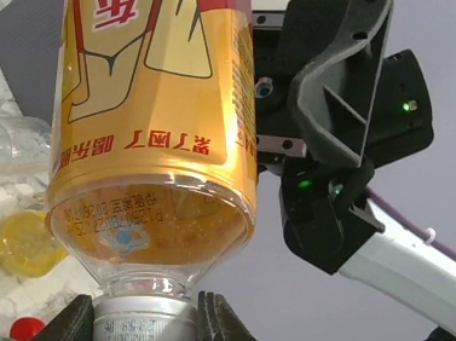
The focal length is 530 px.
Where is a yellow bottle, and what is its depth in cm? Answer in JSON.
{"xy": [153, 171], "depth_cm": 12.5}
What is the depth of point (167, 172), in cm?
12.6
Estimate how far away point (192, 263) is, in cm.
14.0
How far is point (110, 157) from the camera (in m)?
0.13
